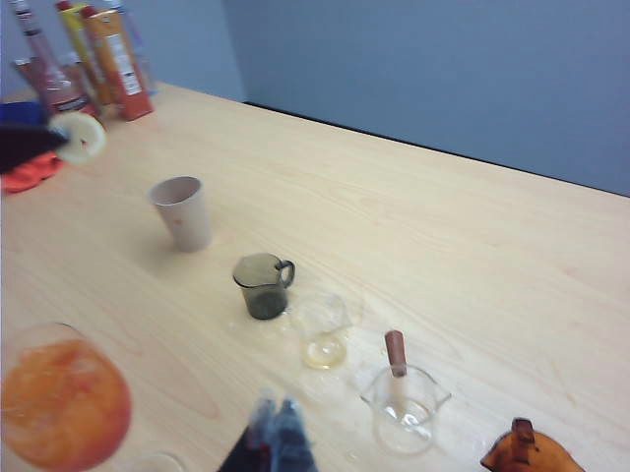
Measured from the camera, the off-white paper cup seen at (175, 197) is 25.8 in away.
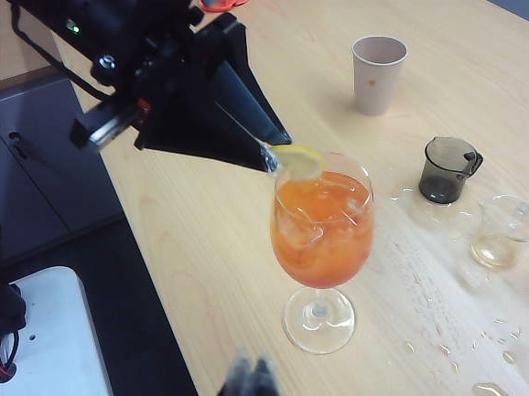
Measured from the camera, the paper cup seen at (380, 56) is 23.9 in away.
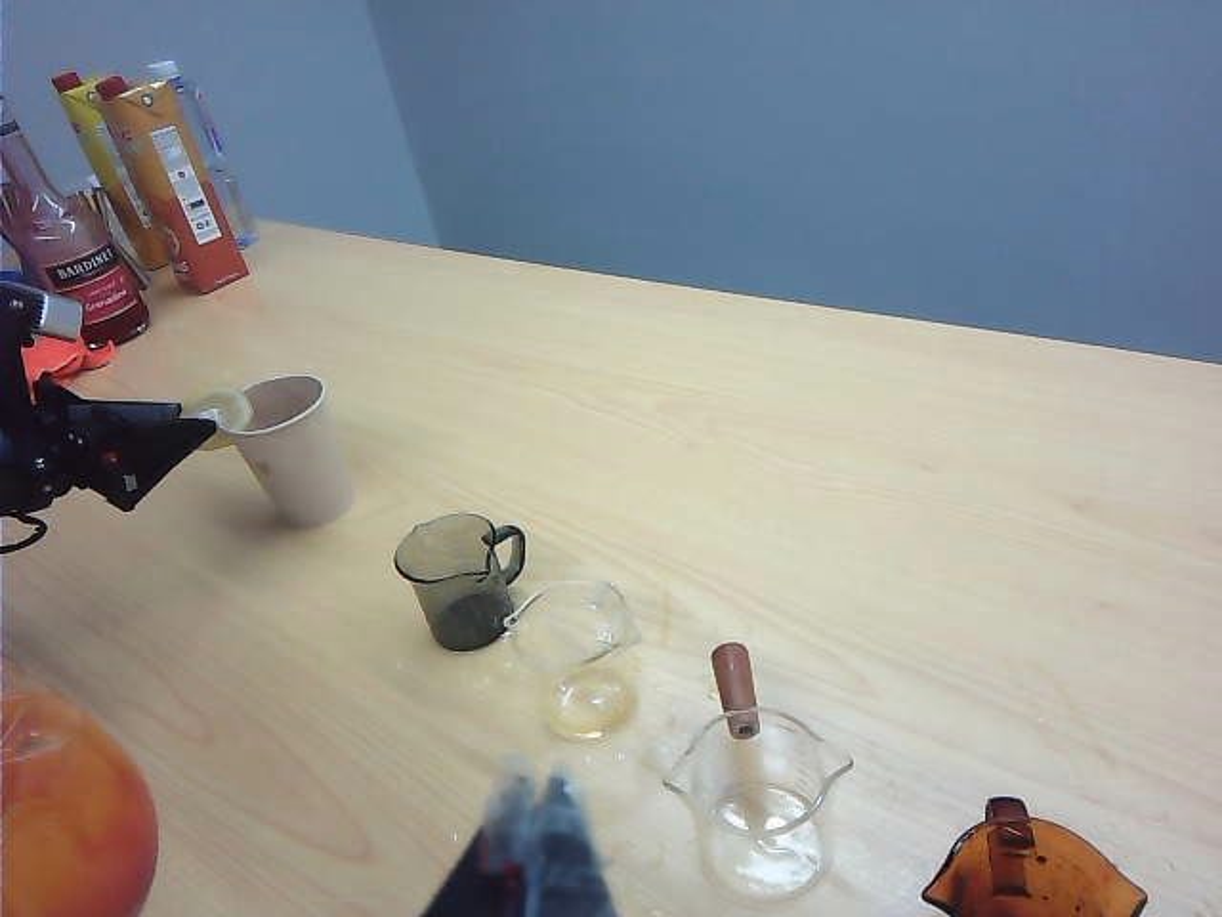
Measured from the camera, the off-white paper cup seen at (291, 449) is 22.9 in away.
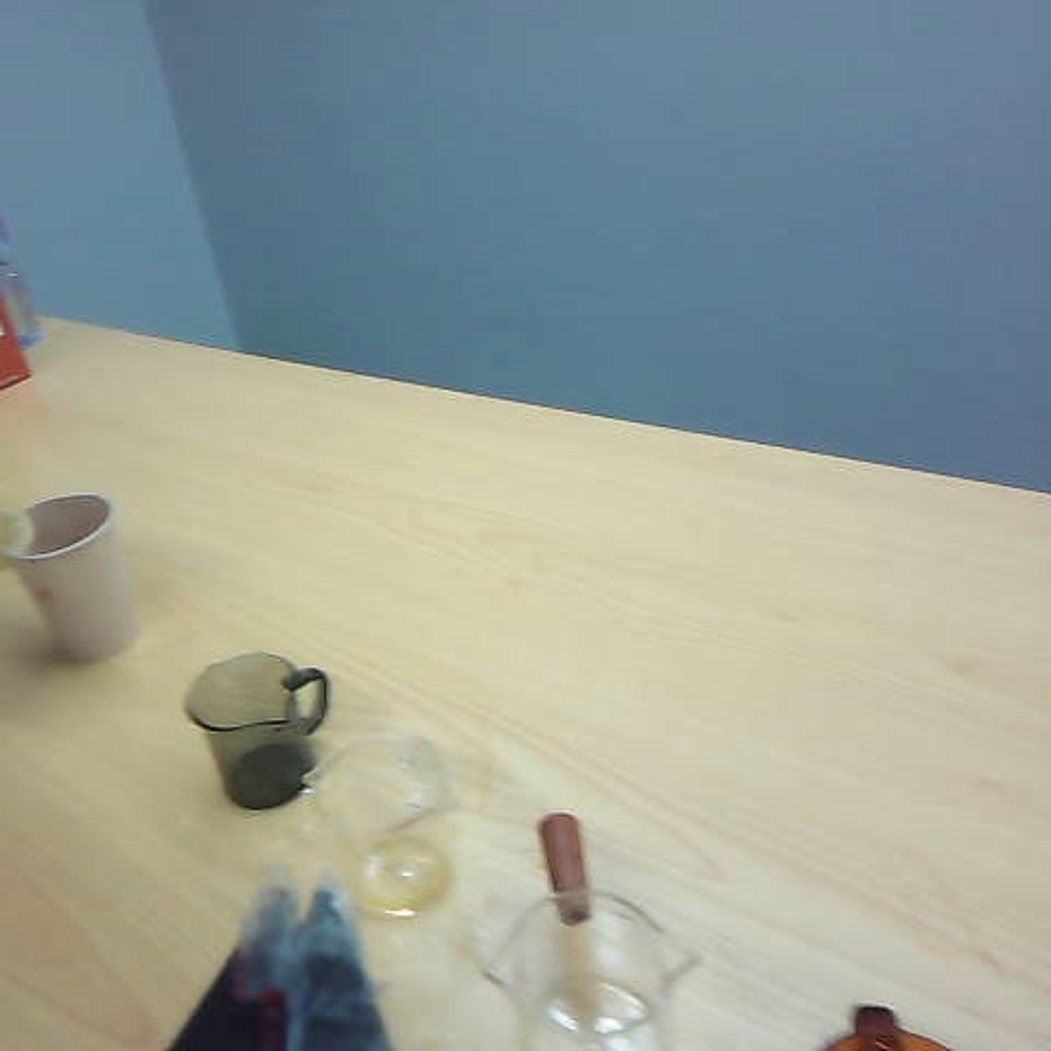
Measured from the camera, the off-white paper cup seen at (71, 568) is 23.7 in away.
